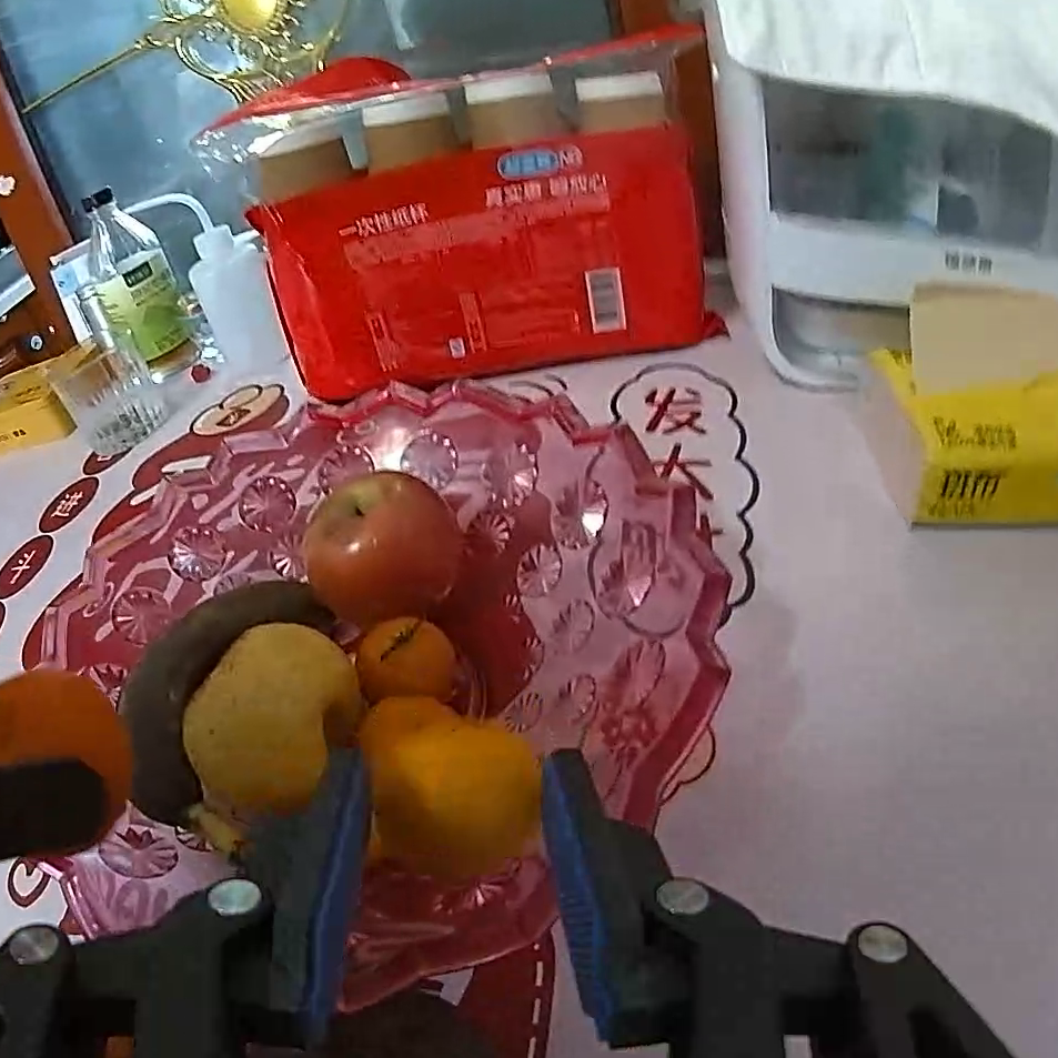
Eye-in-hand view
If the camera had to face away from the yellow tissue box near (973, 450), which way would it rotate, right or left?

left

Using only one horizontal arrow key, which one, right or left, walks a crosshair from the white appliance near (910, 124) onto the apple near (381, 545)?

left

If this photo were mirrored by mistake, on which side of the white appliance near (910, 124) would the apple near (381, 545) appear, left or right?

right

Would the yellow tissue box near (973, 450) mostly fit inside a crop of the image's right half?

yes

